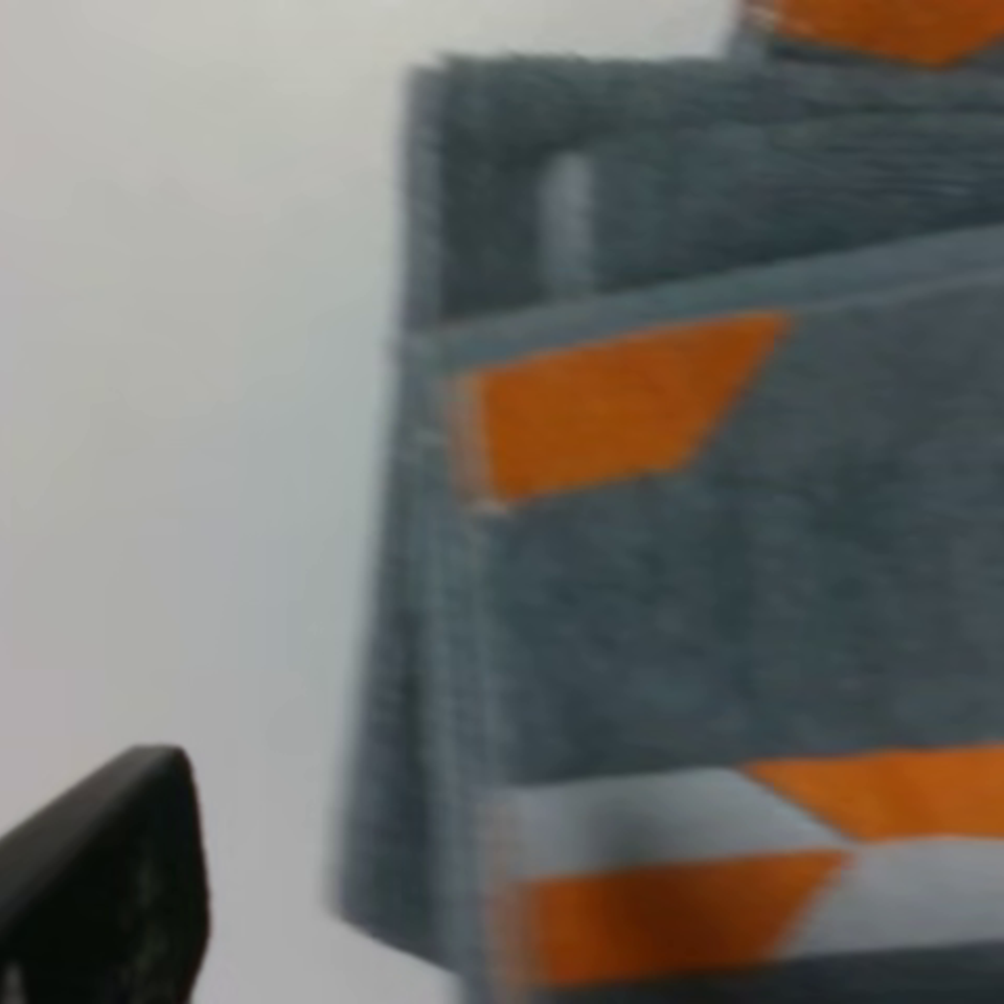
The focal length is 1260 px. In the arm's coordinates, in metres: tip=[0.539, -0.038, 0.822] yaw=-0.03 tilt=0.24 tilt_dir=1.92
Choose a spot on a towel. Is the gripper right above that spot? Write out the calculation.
Towel: at (852, 526)
Going straight down, the gripper lands at: (713, 606)
Error right in the picture ≈ 0.022 m
Error up in the picture ≈ 0.014 m
Picture right, in the arm's axes = (cos(yaw), sin(yaw)) = (cos(-0.03), sin(-0.03)) = (1.000, -0.030)
Picture up, in the arm's axes = (-sin(yaw), cos(yaw)) = (0.030, 1.000)
Move = error right × picture right + error up × picture up = 0.022 × (1.000, -0.030) + 0.014 × (0.030, 1.000) = (0.022, 0.013) m
Goal = tip + move = (0.539, -0.038) + (0.022, 0.013) = (0.561, -0.025) m
Length of the move = √(0.022² + 0.013²) = 0.026 m
Lined up (within 0.02 m)? 0.026 ≥ 0.02, so no
